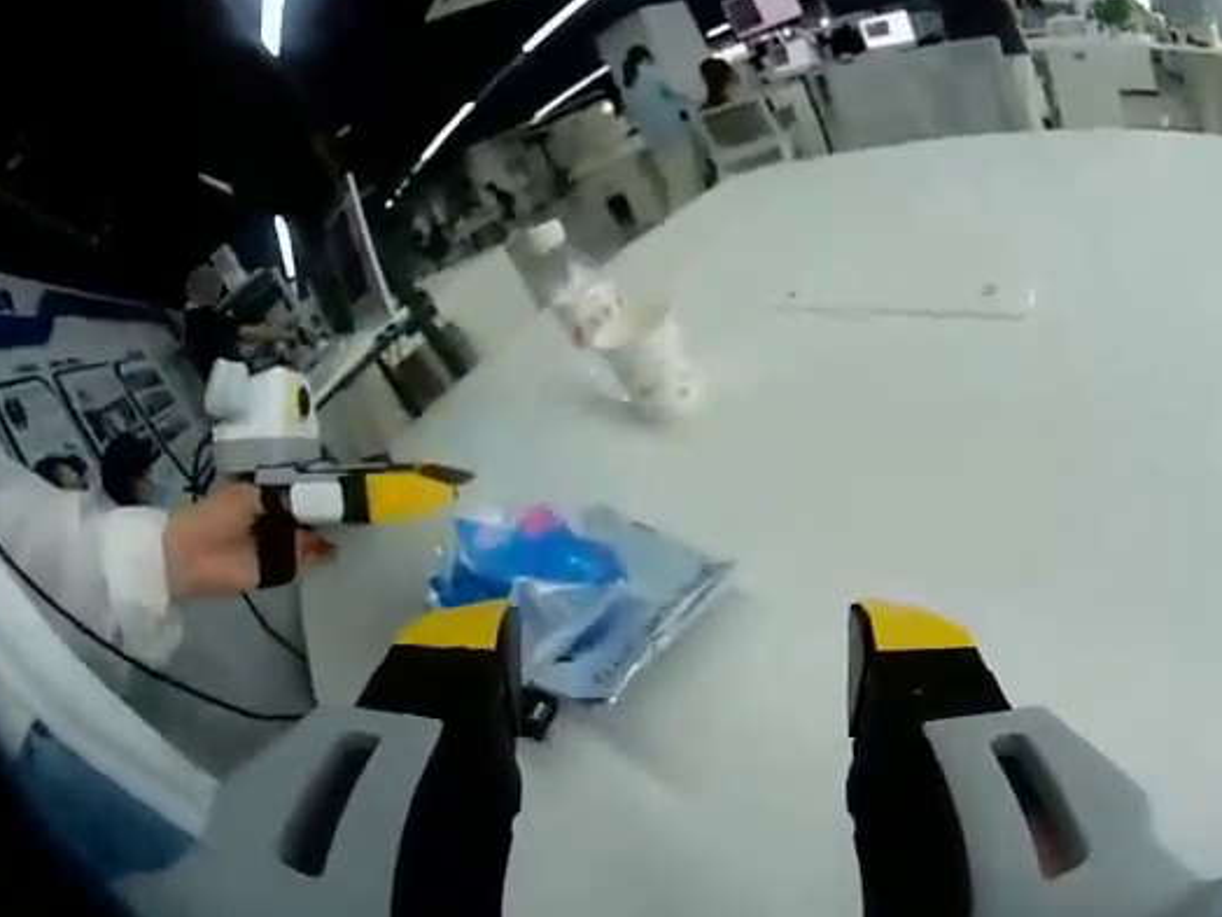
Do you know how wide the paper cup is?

I'd say 5.4cm.

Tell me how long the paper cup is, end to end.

Probably 9.9cm.

